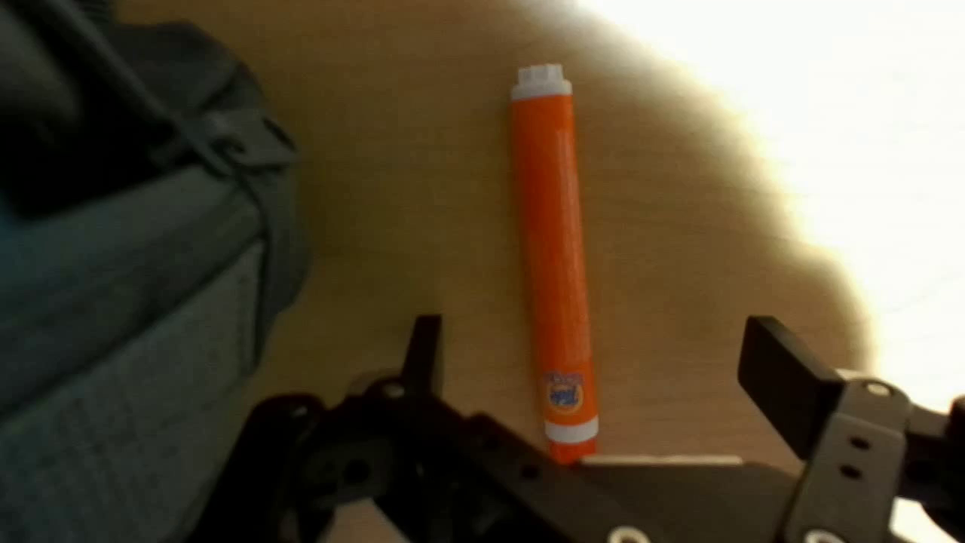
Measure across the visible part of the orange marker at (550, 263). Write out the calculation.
Real span ≈ 1.7 cm
Endpoints: (523, 266), (584, 261)
Span in pixels = sqrt((584 - 523)^2 + (266 - 261)^2) = 61 px
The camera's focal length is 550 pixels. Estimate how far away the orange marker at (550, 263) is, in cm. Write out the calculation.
Depth = focal length * real span / span in pixels = 550 * 1.7 / 61 = 15.3 cm
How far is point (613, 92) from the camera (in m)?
0.155
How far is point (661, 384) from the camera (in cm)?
17.8
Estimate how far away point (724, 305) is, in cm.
17.3
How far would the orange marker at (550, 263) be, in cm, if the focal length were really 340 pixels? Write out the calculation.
Depth = focal length * real span / span in pixels = 340 * 1.7 / 61 = 9.5 cm
